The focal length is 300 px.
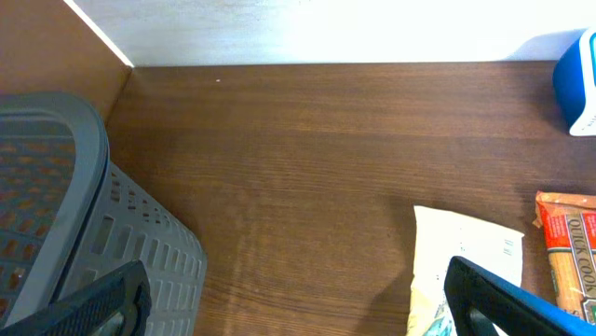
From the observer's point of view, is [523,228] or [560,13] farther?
[560,13]

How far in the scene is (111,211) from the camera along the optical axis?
0.22m

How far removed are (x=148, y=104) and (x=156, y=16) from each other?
163mm

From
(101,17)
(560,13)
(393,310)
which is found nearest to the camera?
(393,310)

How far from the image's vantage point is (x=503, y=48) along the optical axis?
18.95 inches

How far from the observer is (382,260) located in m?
0.40

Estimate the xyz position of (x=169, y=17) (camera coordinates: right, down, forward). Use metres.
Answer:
(-0.226, -0.263, 0.524)

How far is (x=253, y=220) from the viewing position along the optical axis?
454 millimetres

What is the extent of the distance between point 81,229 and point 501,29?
568 mm

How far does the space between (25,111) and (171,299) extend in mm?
223

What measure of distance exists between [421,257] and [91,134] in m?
0.36

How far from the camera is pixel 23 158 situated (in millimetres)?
296

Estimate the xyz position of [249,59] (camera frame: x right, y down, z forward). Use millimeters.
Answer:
(-98, -212, 591)

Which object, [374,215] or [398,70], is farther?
[398,70]

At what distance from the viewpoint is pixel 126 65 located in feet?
2.09

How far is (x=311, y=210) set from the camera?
0.45 meters

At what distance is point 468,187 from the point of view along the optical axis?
0.42 m

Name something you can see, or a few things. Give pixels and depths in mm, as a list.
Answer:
- grey basket (85, 224): 169 mm
